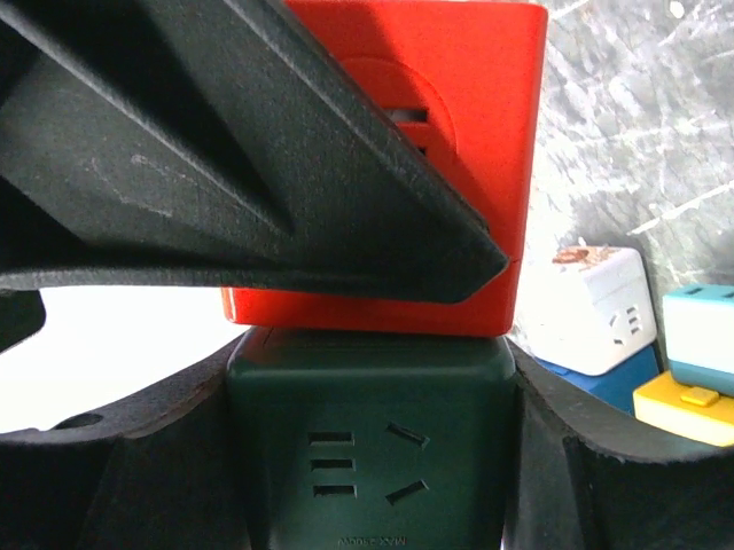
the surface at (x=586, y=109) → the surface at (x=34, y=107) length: 28.3 centimeters.
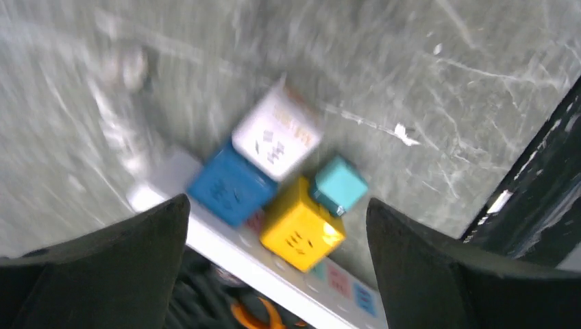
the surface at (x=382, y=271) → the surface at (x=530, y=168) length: 28.5 centimeters.
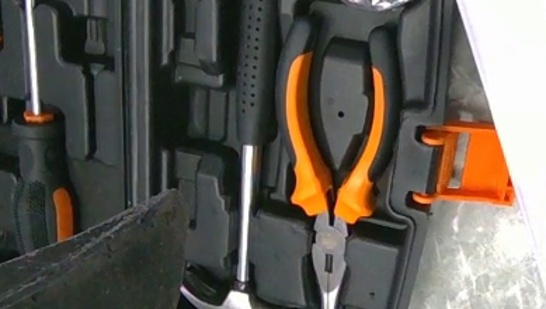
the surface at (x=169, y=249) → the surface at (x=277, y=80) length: 15.1 centimeters.
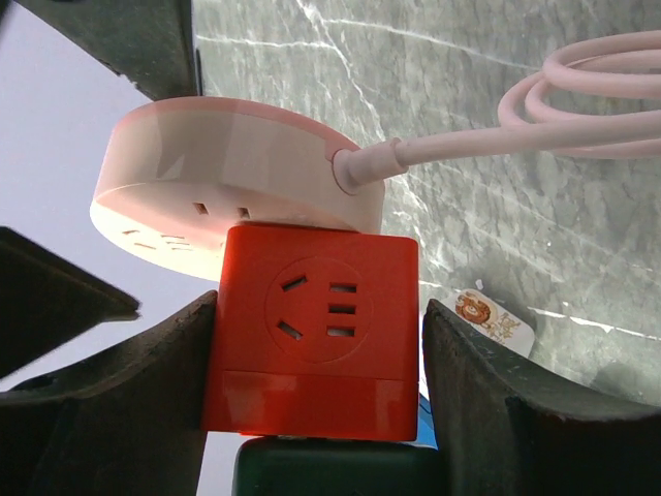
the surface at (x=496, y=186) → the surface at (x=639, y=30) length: 10.8 centimeters.
